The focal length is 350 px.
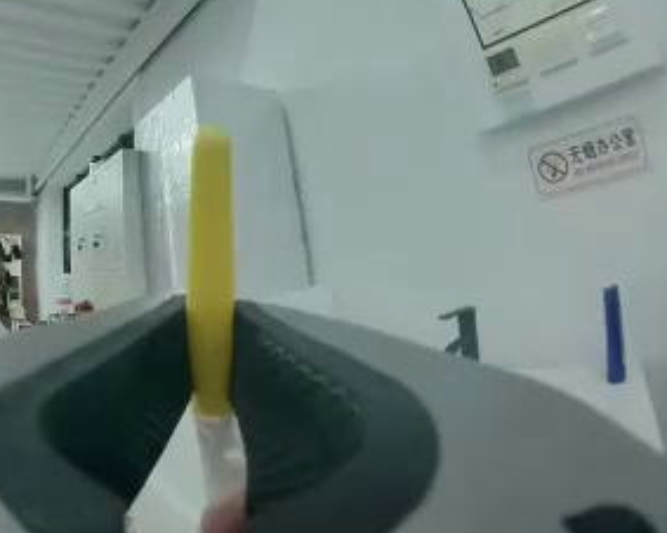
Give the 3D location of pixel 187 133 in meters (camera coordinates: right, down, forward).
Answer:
(-0.409, -0.365, 0.905)

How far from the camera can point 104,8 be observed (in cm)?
138.5

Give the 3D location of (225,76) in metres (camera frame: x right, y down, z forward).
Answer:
(-0.450, -0.814, 1.350)

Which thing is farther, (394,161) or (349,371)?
(394,161)

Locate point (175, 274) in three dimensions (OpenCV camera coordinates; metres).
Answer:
(-0.463, 0.045, 1.031)

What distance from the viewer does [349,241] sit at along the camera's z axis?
1098 millimetres

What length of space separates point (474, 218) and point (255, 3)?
117.0 centimetres

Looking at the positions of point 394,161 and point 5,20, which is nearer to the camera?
point 394,161

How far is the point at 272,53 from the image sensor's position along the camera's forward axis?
45.61 inches

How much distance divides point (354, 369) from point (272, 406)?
31 millimetres

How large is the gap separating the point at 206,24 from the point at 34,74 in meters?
1.737

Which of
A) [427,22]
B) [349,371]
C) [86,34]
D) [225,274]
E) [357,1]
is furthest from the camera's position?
[86,34]

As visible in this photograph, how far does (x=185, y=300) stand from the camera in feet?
0.348

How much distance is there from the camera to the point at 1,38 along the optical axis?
4.238 feet

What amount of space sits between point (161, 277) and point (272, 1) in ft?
3.693

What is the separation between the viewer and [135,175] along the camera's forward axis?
3.687 feet

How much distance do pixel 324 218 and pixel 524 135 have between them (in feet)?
1.992

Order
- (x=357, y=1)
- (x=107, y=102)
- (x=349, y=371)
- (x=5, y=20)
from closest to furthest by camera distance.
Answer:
(x=349, y=371)
(x=357, y=1)
(x=5, y=20)
(x=107, y=102)

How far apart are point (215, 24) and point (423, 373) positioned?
1.777 m

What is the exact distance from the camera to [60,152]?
10.331 feet

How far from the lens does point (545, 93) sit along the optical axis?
2.271ft

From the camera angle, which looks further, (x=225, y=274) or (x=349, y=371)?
(x=225, y=274)

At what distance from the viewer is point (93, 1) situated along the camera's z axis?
129.1cm
